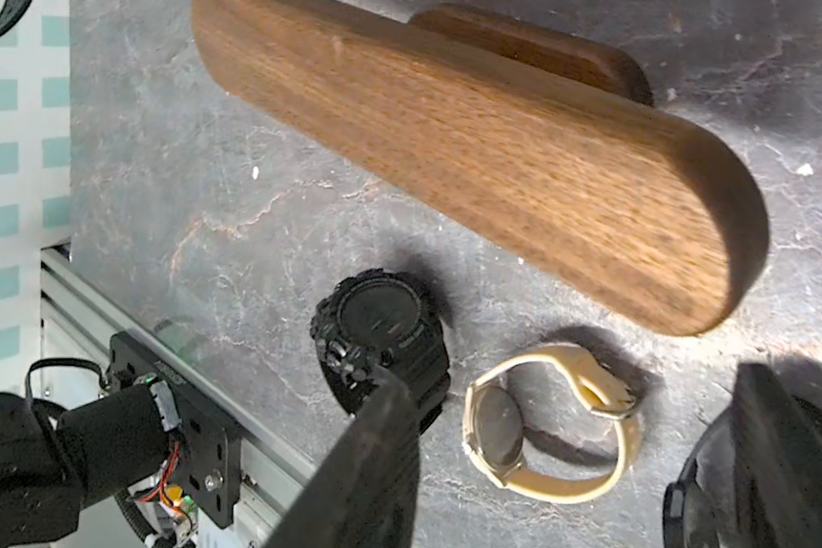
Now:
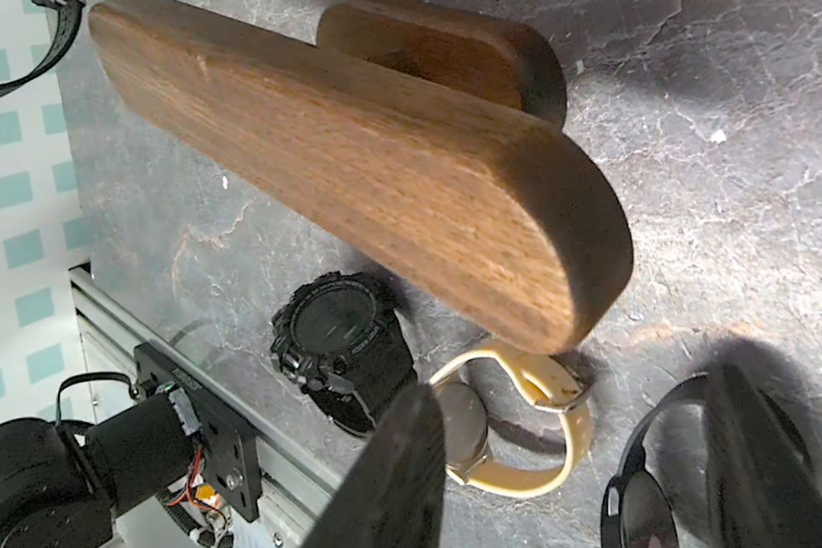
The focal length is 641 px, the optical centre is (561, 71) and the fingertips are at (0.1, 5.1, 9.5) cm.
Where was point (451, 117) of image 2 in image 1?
[615, 113]
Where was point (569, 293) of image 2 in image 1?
[727, 276]
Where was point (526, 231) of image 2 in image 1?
[694, 216]
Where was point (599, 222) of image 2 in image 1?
[754, 217]
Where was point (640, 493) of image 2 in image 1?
[694, 502]
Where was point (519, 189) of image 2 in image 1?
[692, 178]
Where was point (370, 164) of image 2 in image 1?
[524, 148]
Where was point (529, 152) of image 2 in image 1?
[697, 148]
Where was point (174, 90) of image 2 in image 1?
[288, 66]
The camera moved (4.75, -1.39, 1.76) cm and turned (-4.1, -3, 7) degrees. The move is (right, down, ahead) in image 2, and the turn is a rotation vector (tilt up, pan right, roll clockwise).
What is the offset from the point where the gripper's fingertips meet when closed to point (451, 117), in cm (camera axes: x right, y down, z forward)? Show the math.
Match in image 1: (615, 113)
Lens distortion: small
Corrected for the turn = (615, 113) rotated by (4.1, 3, -7) degrees = (651, 58)
Parallax in x = 651 - 451 = 200 px
Pixels from centre = 651 - 561 = 90 px
Depth = (focal length × move right - pixels from centre × move ahead) / parallax = (641 × 4.75 - 90 × 1.76) / 200 = (3044.75 - 158.4) / 200 = 2886.35 / 200 = 14.4 cm
Right of the camera = (x - centre x) × depth / focal length = (451 - 561) × 14.4 / 641 = -2.5 cm
Down from the camera = (y - centre y) × depth / focal length = (117 - 71) × 14.4 / 641 = 1.0 cm
Offset = (right, down, depth) - fingertips = (-2.5, 1.0, 14.4) - (0.1, 5.1, 9.5) = (-2.6, -4.1, 4.9) cm
Is that point where the fingertips would close? no
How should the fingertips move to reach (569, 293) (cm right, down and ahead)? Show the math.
Match in image 1: (727, 276)
Lens distortion: small
Corrected for the turn = (727, 276) rotated by (4.1, 3, -7) degrees = (781, 206)
Parallax in x = 781 - 569 = 212 px
Pixels from centre = 781 - 561 = 220 px
Depth = (focal length × move right - pixels from centre × move ahead) / parallax = (641 × 4.75 - 220 × 1.76) / 212 = (3044.75 - 387.2) / 212 = 2657.55 / 212 = 12.5 cm
Right of the camera ≈ 0.2 cm
Down from the camera ≈ 4.0 cm
Offset = (right, down, depth) - fingertips = (0.2, 4.0, 12.5) - (0.1, 5.1, 9.5) = (0.1, -1.1, 3.0) cm
Is that point where the fingertips would close? no
